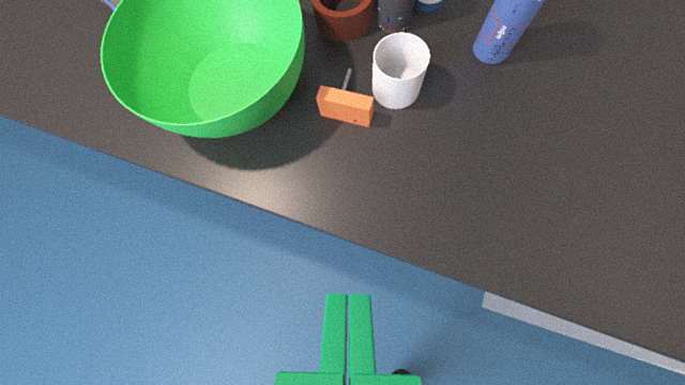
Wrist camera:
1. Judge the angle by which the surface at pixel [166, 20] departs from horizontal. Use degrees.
about 68°
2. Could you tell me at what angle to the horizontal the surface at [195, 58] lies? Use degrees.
about 45°
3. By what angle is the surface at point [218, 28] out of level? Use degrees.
about 52°
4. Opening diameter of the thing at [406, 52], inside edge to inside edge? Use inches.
about 2.7in
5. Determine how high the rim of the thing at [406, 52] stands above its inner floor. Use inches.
about 2.4in
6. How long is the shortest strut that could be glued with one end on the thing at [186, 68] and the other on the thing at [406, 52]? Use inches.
about 3.6in
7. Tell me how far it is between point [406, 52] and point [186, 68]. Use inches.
about 13.5in
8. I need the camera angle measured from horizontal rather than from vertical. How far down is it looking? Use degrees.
about 75°
